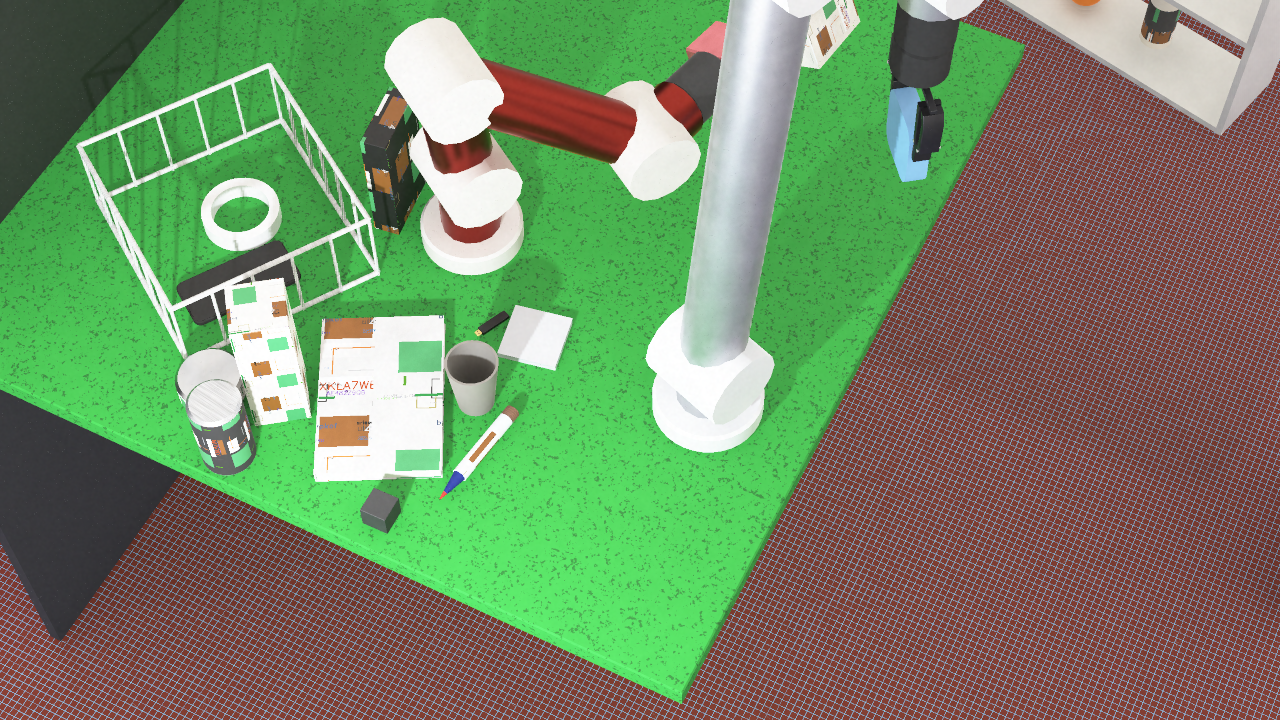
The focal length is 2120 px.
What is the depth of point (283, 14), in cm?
297.0
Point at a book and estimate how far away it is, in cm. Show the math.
Position in the image: (380, 399)
Endpoints: (318, 397), (443, 399)
Span in pixels = √((443 - 318)² + (399 - 397)²) = 125 px
Physical span ≈ 15.4 cm
Depth = focal length · physical span / span in pixels = 2120 · 15.4 / 125 = 261.2 cm
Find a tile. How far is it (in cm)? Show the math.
Position in the image: (535, 337)
Endpoints: (506, 330), (564, 344)
Span in pixels = √((564 - 506)² + (344 - 330)²) = 60 px
Physical span ≈ 7.6 cm
Depth = focal length · physical span / span in pixels = 2120 · 7.6 / 60 = 268.5 cm
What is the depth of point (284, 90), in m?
2.74
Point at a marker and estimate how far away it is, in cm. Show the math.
Position in the image: (481, 448)
Endpoints: (440, 498), (515, 408)
Span in pixels = √((515 - 440)² + (498 - 408)²) = 117 px
Physical span ≈ 14.7 cm
Depth = focal length · physical span / span in pixels = 2120 · 14.7 / 117 = 266.4 cm
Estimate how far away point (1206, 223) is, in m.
3.86
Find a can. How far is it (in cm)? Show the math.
Position in the image: (221, 427)
Endpoints: (194, 435), (247, 419)
Span in pixels = √((247 - 194)² + (435 - 419)²) = 55 px
Physical span ≈ 6.4 cm
Depth = focal length · physical span / span in pixels = 2120 · 6.4 / 55 = 246.7 cm
